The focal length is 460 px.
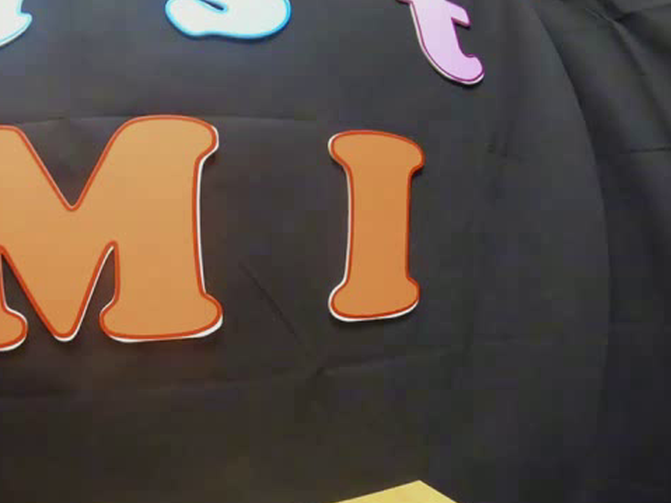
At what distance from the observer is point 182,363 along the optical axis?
52.0 cm

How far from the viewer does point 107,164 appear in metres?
0.450

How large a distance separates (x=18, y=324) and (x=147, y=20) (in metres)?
0.467

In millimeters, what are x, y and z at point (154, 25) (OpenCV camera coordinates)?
(-201, -344, 483)

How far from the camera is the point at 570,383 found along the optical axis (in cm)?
75.8

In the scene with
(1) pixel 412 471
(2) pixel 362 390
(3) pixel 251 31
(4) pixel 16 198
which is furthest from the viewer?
(1) pixel 412 471

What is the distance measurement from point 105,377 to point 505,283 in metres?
0.692

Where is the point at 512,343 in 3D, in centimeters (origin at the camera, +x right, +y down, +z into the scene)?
(34.3, 17.7, 79.1)

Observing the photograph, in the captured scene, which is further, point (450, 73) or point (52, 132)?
point (450, 73)

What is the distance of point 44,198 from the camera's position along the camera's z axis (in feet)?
1.361

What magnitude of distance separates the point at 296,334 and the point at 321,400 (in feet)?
0.430

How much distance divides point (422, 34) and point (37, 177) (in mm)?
656

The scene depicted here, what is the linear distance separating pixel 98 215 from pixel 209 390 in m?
0.292

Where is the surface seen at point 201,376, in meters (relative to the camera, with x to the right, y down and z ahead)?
(-0.169, 0.181, 0.534)

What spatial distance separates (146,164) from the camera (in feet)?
1.550

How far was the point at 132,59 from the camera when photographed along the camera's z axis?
1.541 feet

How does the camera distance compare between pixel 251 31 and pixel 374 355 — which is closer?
pixel 251 31

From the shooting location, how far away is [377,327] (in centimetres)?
66.8

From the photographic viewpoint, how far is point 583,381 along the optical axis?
0.753 metres

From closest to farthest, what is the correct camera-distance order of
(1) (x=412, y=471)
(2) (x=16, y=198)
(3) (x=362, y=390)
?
(2) (x=16, y=198) → (3) (x=362, y=390) → (1) (x=412, y=471)

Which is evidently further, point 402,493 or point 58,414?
point 402,493

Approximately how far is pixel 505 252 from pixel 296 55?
1.708ft

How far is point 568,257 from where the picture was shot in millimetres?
782
